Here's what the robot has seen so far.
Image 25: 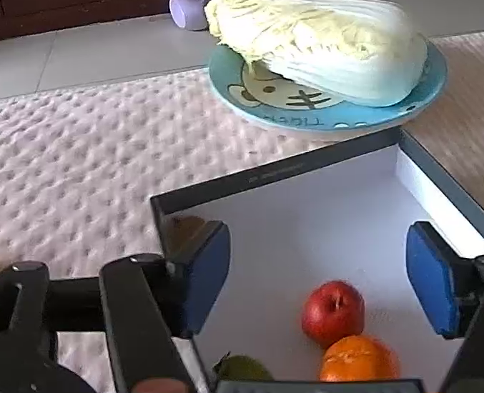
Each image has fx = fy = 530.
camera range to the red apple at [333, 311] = 0.260 meters
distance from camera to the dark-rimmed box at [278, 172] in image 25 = 0.336 meters
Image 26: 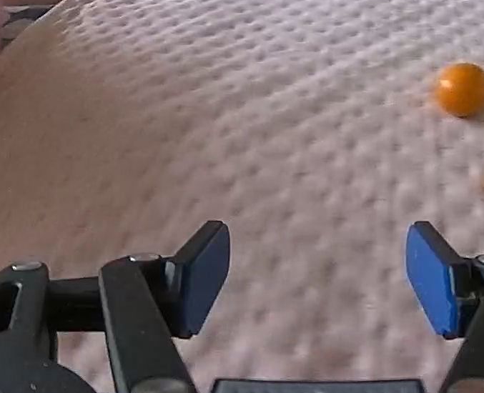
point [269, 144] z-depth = 0.307 meters
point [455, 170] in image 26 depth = 0.275 meters
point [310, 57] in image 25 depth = 0.408 meters
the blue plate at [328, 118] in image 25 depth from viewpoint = 0.408 meters
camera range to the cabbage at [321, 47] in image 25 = 0.400 meters
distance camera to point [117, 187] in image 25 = 0.393 meters
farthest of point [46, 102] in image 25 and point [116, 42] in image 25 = Point [116, 42] in image 25
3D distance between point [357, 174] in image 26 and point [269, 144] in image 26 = 0.055 meters
